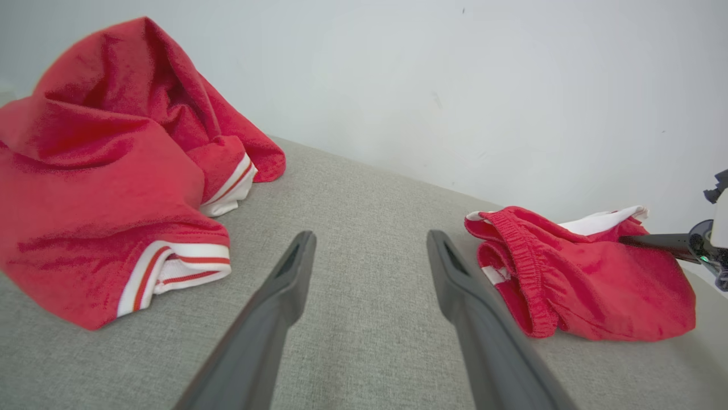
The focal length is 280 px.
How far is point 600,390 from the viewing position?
204 millimetres

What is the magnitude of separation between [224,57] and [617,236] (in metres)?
0.745

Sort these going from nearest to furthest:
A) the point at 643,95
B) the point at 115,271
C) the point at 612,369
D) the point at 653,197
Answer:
the point at 115,271 < the point at 612,369 < the point at 643,95 < the point at 653,197

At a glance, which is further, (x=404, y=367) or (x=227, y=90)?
(x=227, y=90)

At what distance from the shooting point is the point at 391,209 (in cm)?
31.5

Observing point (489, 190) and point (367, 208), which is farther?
point (489, 190)

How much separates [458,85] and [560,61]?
8.18 inches

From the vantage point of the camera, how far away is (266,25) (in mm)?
532

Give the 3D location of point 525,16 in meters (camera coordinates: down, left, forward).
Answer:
(-0.386, -0.303, 0.508)

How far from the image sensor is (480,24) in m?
0.519

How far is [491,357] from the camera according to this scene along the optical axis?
0.204 feet

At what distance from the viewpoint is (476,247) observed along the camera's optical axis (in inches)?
11.69

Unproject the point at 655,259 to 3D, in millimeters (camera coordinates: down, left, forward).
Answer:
(48, -342, 312)

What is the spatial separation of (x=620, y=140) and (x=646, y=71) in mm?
152

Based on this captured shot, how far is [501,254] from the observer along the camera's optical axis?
24.7 cm

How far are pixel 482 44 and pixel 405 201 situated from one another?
42.1 cm

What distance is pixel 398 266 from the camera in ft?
0.794

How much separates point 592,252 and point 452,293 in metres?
0.329

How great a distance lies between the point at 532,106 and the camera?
23.59 inches

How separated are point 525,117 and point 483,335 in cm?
68.6

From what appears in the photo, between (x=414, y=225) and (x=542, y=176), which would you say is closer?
(x=414, y=225)

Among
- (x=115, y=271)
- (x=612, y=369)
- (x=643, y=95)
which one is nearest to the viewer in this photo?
(x=115, y=271)

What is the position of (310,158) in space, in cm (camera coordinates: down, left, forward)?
(-8.1, 7.4, 37.2)
